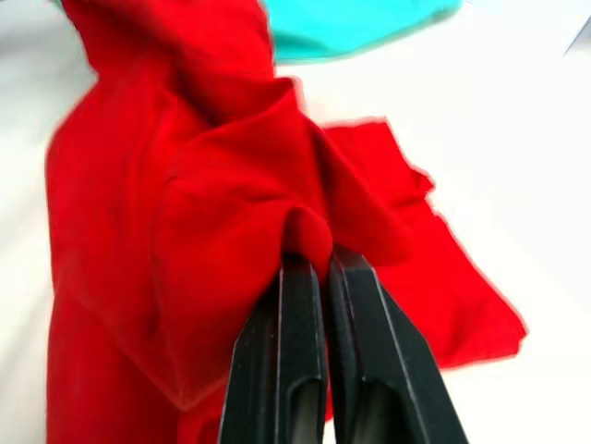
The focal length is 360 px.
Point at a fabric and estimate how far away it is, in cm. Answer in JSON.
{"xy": [191, 173], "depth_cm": 9.5}
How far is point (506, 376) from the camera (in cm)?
16.1
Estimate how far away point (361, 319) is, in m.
0.063
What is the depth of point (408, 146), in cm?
25.7
